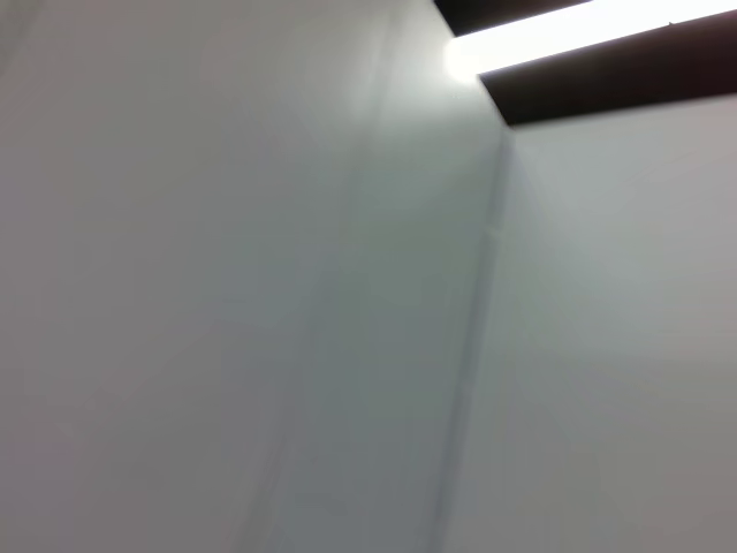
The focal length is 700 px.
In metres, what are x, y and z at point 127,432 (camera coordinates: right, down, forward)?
(-0.189, 0.124, 0.571)

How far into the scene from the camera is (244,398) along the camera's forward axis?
680 millimetres

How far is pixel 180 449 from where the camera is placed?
61.4 centimetres

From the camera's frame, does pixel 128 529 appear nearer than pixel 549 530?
Yes

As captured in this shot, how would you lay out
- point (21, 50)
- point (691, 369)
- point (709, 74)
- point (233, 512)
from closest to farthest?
point (21, 50)
point (233, 512)
point (691, 369)
point (709, 74)

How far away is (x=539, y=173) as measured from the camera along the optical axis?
43.25 inches

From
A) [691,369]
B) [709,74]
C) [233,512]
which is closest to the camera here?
[233,512]

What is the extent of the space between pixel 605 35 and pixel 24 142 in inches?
28.28

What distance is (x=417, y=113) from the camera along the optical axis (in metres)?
0.925

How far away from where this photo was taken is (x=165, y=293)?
599 millimetres

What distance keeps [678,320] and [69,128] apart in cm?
74.4

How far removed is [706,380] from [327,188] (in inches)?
20.21

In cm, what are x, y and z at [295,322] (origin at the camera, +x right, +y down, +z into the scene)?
(-6.9, 4.5, 74.1)

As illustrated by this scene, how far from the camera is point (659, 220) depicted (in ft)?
3.171

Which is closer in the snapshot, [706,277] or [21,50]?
[21,50]

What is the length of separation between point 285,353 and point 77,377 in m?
0.235

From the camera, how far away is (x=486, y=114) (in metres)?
1.100

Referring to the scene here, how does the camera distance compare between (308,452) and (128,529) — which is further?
(308,452)

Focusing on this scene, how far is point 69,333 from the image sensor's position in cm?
52.9

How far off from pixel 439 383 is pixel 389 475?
6.31 inches

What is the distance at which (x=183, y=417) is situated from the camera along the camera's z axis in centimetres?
61.8

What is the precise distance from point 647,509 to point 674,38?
1534mm

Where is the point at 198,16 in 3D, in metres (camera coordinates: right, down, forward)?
(-0.141, -0.228, 0.614)
